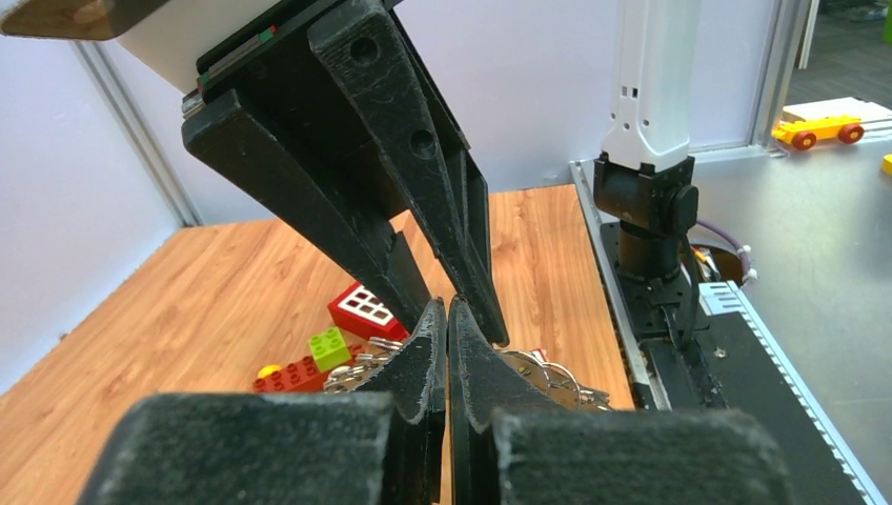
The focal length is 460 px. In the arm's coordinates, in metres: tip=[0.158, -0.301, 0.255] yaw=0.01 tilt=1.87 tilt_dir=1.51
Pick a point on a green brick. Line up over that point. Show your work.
Green brick: pixel (329, 349)
Spot straight below the gripper: below the picture
Error right in the picture ≈ -0.161 m
Error up in the picture ≈ 0.200 m
Picture right, in the arm's axes = (cos(yaw), sin(yaw)) = (cos(0.01), sin(0.01)) = (1.000, 0.010)
Picture up, in the arm's axes = (-sin(yaw), cos(yaw)) = (-0.010, 1.000)
Move = error right × picture right + error up × picture up = -0.161 × (1.000, 0.010) + 0.200 × (-0.010, 1.000) = (-0.163, 0.198) m
New position = tip + move = (0.158, -0.301) + (-0.163, 0.198) = (-0.005, -0.103) m
Length of the move = √((-0.163)² + 0.198²) = 0.256 m
Lined up to begin with (within 0.02 m)? 0.256 ≥ 0.02, so no
